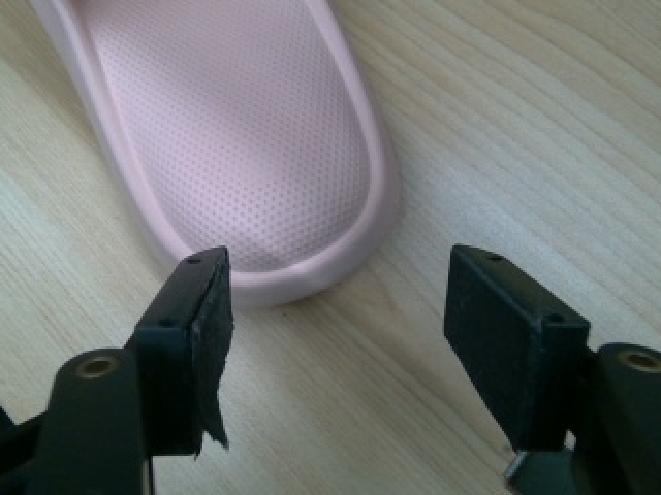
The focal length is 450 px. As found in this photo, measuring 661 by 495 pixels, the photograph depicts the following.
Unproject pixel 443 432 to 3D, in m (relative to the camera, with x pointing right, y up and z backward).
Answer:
(0.036, -0.060, -0.148)

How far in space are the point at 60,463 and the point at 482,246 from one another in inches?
5.56

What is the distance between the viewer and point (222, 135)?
13.1 cm

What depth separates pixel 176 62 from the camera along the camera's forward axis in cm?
13.7

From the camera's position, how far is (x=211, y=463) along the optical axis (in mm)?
144

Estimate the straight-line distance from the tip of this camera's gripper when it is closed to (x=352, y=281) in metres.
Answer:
0.045

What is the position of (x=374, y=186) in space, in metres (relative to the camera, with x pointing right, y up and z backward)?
(0.013, 0.018, -0.137)

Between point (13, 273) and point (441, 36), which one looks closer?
point (13, 273)

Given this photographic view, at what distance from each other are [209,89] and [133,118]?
26 millimetres

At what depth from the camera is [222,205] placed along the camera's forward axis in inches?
5.01

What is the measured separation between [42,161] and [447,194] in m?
0.151

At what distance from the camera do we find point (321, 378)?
5.92 inches

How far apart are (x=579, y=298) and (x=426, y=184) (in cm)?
6.4

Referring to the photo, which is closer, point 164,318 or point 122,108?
point 164,318

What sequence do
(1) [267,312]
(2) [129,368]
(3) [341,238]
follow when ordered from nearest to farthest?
(2) [129,368]
(3) [341,238]
(1) [267,312]

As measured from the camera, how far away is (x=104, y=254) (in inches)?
6.15

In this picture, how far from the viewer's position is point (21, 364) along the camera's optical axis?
14.8 centimetres

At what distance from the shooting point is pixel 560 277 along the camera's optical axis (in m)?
0.159

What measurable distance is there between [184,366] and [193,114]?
8.9cm

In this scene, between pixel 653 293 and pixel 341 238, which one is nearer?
pixel 341 238

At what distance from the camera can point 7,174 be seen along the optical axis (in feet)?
0.528

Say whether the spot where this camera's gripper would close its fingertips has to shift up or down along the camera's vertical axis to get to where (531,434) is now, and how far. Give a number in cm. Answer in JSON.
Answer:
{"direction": "down", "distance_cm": 2.4}

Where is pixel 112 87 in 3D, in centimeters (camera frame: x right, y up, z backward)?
(-6.9, 5.1, -13.7)

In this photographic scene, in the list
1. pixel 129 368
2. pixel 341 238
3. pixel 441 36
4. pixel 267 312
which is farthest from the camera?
pixel 441 36

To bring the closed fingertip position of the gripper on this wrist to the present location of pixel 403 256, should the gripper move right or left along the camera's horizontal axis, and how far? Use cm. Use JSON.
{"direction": "right", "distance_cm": 2.4}

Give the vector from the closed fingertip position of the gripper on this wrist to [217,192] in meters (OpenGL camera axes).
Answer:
(-0.034, 0.022, -0.015)

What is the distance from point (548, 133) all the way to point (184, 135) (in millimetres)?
129
